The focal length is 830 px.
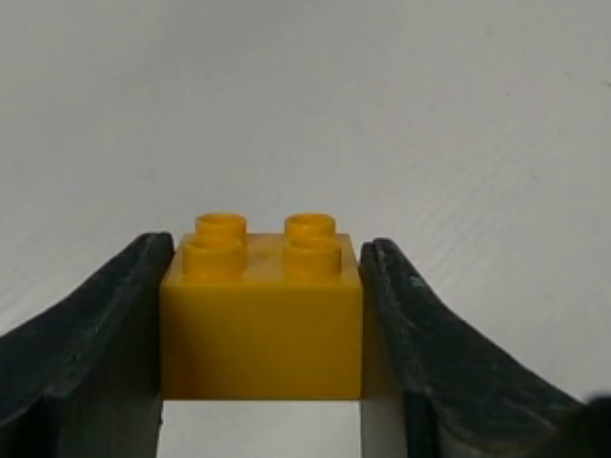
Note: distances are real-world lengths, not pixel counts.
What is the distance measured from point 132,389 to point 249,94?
21.3 cm

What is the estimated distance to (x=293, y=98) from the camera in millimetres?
318

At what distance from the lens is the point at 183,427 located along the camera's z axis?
274 millimetres

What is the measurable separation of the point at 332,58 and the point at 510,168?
3.19 inches

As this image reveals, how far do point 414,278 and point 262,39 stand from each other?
0.222 metres

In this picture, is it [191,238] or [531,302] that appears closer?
[191,238]

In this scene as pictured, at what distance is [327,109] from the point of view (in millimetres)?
317

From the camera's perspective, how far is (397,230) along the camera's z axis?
0.303 meters

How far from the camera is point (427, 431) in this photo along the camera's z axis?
0.236 ft

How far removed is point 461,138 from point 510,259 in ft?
0.163

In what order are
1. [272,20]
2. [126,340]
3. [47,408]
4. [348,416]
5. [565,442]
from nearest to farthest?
[565,442], [47,408], [126,340], [348,416], [272,20]

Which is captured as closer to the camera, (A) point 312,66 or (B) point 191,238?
(B) point 191,238

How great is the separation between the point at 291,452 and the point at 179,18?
0.561ft

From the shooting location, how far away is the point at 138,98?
1.025ft

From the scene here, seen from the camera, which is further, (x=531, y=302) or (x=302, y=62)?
(x=302, y=62)

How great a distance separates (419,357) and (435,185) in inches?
8.75

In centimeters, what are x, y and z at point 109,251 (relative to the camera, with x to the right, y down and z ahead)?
(-6.9, 0.7, 29.1)

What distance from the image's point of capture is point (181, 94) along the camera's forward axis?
31.4cm

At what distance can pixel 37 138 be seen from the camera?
303 mm

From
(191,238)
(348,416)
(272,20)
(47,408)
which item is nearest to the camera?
(47,408)

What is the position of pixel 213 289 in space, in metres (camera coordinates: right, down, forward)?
(-0.014, 0.009, 0.124)

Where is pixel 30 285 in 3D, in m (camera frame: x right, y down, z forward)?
(-0.095, 0.019, 0.285)

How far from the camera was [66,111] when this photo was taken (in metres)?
0.308
